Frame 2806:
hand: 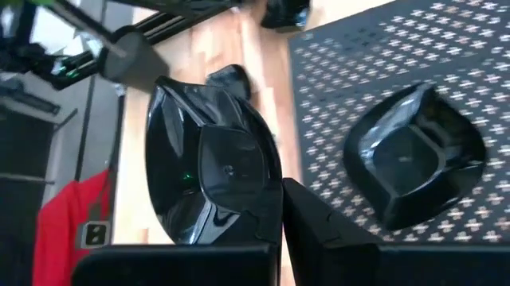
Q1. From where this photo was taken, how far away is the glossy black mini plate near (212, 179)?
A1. approximately 125 millimetres

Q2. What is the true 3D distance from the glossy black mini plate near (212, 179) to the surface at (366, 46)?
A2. approximately 203 millimetres

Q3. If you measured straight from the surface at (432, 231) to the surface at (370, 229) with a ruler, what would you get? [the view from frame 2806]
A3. approximately 41 millimetres

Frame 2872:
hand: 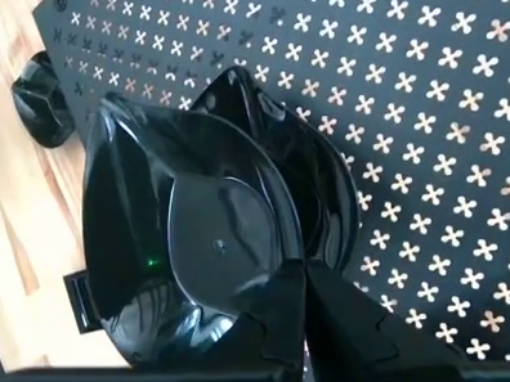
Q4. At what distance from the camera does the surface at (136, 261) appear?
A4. approximately 133 millimetres

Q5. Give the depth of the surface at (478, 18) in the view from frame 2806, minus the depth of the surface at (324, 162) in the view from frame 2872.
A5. 60 millimetres

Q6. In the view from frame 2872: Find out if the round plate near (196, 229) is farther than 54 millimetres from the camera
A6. yes

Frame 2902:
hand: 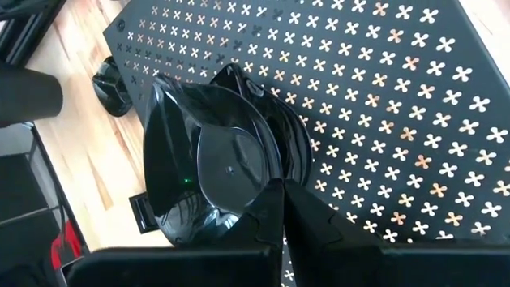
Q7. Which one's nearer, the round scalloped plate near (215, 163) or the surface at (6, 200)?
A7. the round scalloped plate near (215, 163)

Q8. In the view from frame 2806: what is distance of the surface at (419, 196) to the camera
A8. approximately 174 millimetres

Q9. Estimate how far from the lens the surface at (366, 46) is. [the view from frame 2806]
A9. approximately 243 millimetres

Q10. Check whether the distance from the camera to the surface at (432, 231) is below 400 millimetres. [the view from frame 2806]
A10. yes

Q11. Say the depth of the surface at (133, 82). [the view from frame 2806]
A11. approximately 511 millimetres

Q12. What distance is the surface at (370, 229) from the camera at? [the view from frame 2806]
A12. approximately 196 millimetres

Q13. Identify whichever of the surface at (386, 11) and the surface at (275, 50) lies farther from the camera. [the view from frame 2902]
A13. the surface at (275, 50)

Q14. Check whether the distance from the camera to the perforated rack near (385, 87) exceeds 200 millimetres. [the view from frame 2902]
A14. no

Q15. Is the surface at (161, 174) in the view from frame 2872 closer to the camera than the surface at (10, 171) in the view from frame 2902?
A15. yes

